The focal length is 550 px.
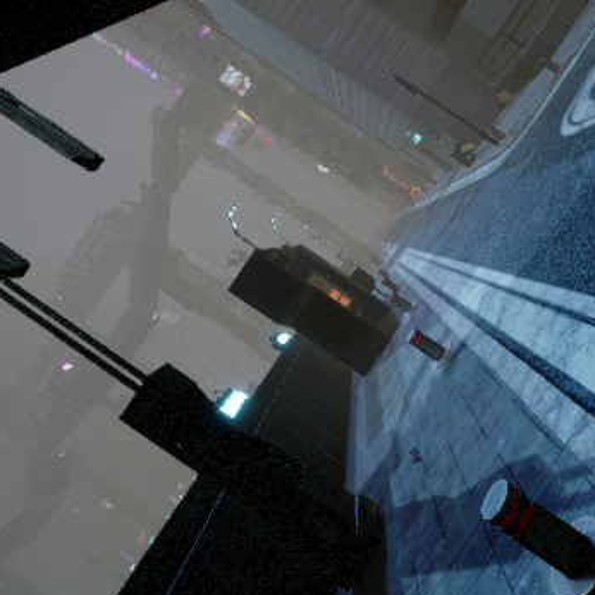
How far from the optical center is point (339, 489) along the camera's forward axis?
263 inches

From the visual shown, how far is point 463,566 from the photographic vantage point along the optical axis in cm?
430

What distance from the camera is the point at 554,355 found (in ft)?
15.9

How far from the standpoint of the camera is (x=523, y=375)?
16.7ft

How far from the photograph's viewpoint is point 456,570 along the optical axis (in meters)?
4.37

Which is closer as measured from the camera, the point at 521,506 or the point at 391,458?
the point at 521,506

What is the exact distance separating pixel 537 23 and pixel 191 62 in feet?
128

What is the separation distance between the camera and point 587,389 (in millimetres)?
4035

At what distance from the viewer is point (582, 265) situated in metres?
5.28

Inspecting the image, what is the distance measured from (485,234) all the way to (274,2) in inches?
663

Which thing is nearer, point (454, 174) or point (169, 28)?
point (454, 174)

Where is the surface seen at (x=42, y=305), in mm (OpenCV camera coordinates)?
(-2872, 29, 6721)

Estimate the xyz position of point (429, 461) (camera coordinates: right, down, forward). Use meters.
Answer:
(1.48, 1.76, 6.22)

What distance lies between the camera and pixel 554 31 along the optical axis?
56.1 ft

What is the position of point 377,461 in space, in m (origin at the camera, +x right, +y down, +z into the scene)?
(1.20, 2.28, 8.18)

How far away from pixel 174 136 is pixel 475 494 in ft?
211

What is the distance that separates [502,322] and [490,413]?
5.30 ft

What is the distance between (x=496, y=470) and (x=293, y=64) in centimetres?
2618

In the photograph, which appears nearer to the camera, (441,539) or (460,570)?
(460,570)

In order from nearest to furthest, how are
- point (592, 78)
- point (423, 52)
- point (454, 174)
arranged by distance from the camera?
point (592, 78), point (423, 52), point (454, 174)

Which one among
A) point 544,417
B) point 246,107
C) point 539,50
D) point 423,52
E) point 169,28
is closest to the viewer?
point 544,417

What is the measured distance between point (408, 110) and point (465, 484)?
19.6m

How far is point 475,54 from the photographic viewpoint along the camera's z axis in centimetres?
1955
